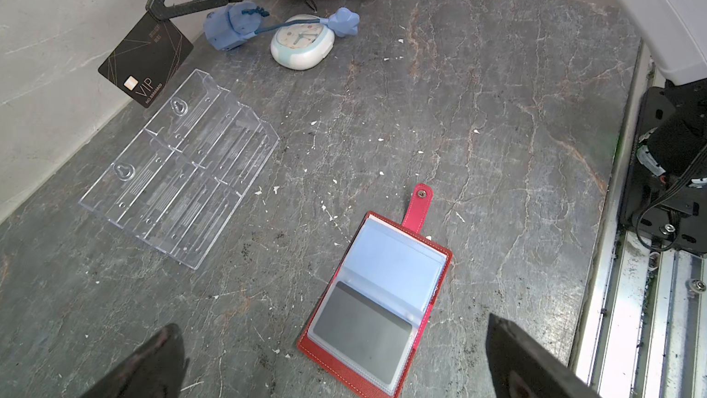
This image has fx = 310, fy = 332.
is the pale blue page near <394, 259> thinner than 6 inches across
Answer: Yes
